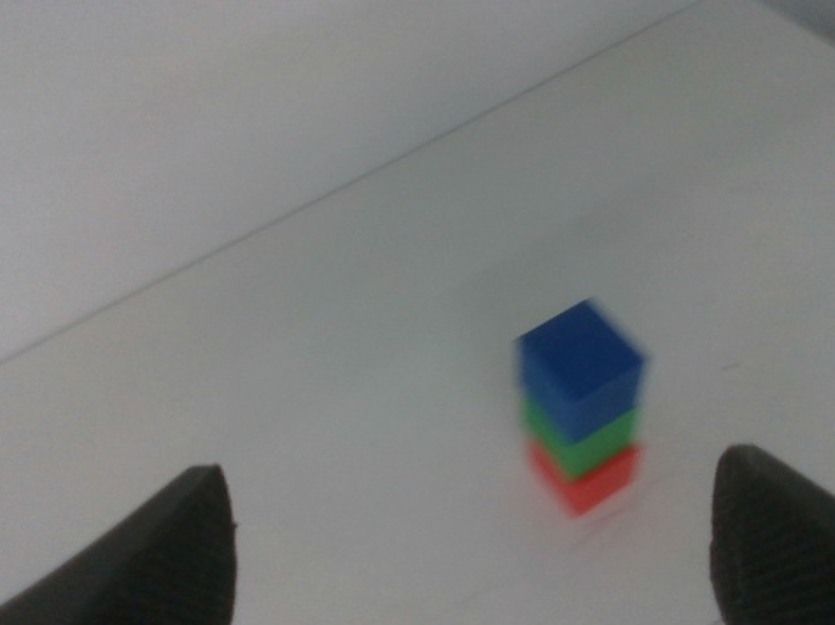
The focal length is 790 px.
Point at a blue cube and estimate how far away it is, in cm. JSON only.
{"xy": [580, 361], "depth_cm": 42.0}
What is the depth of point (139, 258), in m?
0.647
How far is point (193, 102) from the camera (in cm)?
58.4
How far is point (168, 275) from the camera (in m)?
0.692
